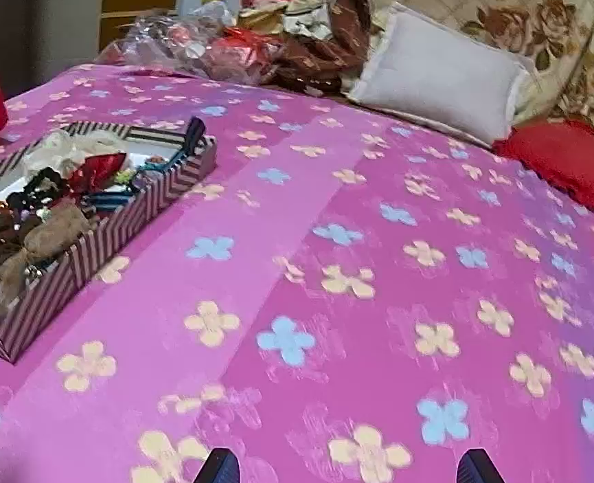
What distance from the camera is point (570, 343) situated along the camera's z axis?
0.328m

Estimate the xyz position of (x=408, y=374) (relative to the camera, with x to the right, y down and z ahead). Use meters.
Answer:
(0.076, 0.089, 0.270)

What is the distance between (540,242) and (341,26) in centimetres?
82.3

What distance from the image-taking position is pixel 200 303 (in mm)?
301

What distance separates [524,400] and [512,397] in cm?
1.1

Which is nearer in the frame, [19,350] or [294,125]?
[19,350]

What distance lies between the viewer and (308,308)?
12.29 inches

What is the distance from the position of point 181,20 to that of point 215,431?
1178 millimetres

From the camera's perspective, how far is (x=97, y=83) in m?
0.786

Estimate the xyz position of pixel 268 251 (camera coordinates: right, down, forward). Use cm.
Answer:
(-2.5, 0.8, 36.9)

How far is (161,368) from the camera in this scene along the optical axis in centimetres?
24.7

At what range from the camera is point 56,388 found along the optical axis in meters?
0.222

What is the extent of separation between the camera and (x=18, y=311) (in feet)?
0.751

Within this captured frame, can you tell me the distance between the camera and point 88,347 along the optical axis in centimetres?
25.3

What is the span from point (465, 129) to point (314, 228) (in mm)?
739

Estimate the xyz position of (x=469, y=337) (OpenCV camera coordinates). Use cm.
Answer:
(13.8, 7.3, 31.3)

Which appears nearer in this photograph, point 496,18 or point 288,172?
point 288,172

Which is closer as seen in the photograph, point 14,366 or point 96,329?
point 14,366

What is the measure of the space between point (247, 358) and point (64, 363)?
4.86 inches

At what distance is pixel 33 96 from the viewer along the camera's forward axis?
0.720 meters

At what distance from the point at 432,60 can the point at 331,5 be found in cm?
30.6

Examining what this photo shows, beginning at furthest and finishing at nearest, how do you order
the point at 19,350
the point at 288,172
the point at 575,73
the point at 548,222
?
the point at 575,73 > the point at 548,222 > the point at 288,172 > the point at 19,350

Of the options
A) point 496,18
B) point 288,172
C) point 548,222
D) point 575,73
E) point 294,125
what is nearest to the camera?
point 288,172
